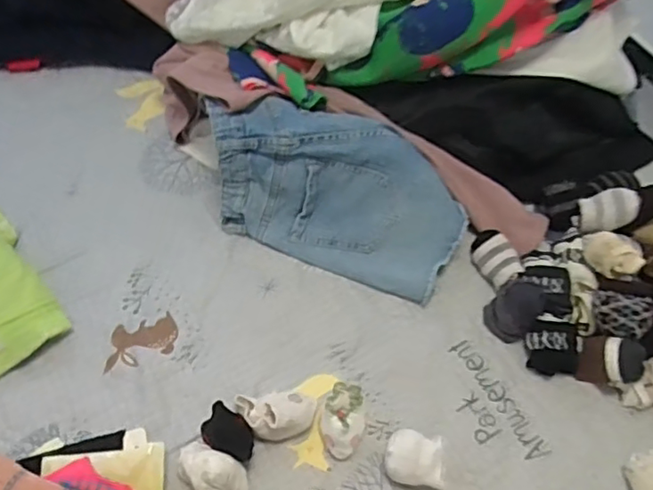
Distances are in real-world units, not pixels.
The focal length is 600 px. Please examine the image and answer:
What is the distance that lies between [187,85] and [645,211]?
2.268 ft

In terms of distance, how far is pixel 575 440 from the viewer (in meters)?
0.753

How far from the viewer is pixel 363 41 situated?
2.716 ft

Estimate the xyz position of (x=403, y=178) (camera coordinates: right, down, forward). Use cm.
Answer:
(10.7, -9.3, 83.6)

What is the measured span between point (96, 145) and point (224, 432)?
524 millimetres

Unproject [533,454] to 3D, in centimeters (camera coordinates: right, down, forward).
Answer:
(25.6, 26.0, 74.1)

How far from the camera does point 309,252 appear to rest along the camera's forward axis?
0.865m

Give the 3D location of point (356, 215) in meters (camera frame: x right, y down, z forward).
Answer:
(0.043, -0.042, 0.852)

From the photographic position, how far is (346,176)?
0.839m

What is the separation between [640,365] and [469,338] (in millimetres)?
212

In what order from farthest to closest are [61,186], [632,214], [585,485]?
[61,186] > [632,214] > [585,485]

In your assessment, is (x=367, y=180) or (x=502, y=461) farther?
(x=367, y=180)

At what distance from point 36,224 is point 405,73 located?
58.2 cm

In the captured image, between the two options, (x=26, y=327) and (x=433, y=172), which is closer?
(x=26, y=327)

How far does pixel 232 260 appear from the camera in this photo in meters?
0.862

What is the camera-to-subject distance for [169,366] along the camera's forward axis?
0.774 metres

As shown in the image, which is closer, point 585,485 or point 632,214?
point 585,485

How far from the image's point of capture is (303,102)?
809mm

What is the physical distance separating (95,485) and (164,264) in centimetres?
32.9

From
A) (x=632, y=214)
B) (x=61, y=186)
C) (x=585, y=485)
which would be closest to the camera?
(x=585, y=485)

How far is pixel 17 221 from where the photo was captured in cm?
88.2

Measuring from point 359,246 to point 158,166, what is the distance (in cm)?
35.0

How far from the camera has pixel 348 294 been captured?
0.843 m
